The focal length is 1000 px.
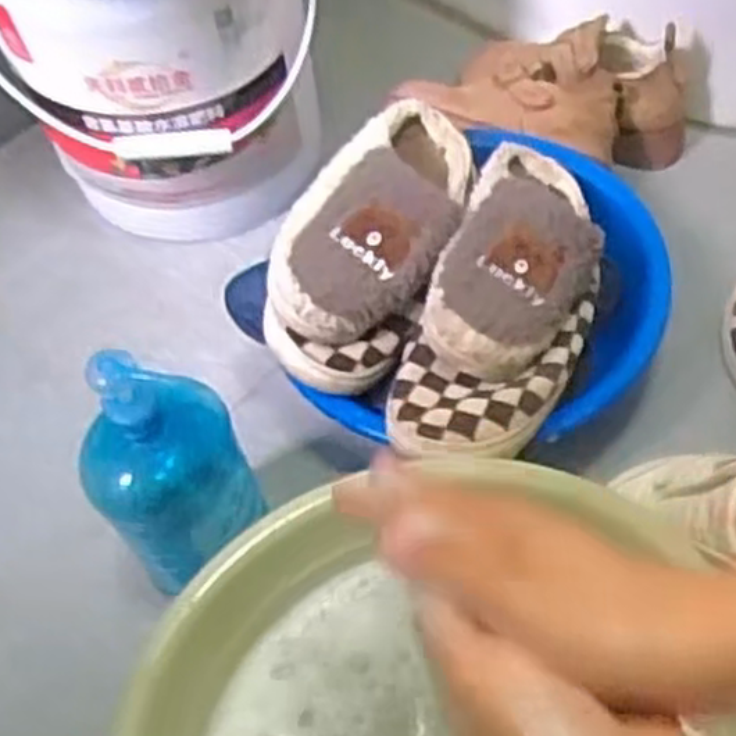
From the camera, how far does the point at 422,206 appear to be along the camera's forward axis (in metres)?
0.790

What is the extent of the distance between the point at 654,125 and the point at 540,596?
792 mm

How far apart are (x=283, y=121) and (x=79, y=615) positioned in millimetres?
482

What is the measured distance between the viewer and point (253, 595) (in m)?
0.679

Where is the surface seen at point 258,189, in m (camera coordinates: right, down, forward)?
(-0.098, -0.165, 1.032)

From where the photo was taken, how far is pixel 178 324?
1.017 m

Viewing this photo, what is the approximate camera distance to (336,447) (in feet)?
2.941

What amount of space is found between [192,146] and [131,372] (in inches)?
13.10

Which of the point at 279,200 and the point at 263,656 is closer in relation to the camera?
the point at 263,656

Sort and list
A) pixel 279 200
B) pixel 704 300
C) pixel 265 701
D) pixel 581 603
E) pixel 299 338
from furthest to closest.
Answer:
1. pixel 279 200
2. pixel 704 300
3. pixel 299 338
4. pixel 265 701
5. pixel 581 603

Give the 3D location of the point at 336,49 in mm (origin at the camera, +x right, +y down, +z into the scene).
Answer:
(-24, -332, 1150)

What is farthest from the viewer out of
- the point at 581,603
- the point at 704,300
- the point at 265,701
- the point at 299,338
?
the point at 704,300

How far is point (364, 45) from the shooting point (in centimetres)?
117.2

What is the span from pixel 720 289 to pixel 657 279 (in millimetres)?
132

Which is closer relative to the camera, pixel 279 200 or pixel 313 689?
pixel 313 689

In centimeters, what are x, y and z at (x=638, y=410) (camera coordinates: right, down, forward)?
(24.6, 3.8, 89.0)

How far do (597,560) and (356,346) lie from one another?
0.522 meters

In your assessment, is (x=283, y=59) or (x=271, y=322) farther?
(x=283, y=59)

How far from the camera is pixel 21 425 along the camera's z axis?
95.7 centimetres

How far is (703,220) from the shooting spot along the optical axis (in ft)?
3.281

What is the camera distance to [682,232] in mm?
990

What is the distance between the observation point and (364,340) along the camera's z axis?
80.7 centimetres
